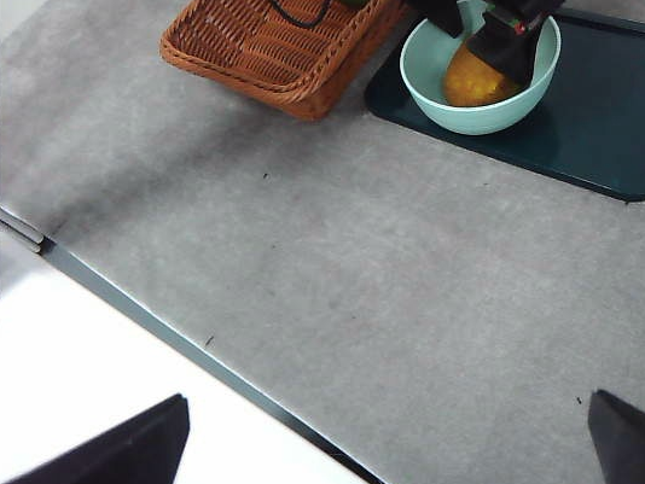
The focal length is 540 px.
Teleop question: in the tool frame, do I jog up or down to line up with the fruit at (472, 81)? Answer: up
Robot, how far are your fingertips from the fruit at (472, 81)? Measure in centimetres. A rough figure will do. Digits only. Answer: 35
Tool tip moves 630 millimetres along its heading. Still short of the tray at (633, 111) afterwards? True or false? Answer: false
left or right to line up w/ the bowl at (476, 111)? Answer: right
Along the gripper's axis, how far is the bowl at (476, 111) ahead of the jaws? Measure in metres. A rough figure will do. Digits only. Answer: 0.30
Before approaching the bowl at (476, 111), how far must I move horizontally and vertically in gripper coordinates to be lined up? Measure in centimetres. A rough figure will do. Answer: right: 6 / up: 4
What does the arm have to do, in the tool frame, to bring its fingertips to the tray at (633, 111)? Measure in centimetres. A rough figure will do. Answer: right: 19 / up: 4 / forward: 33
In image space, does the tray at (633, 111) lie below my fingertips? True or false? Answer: false
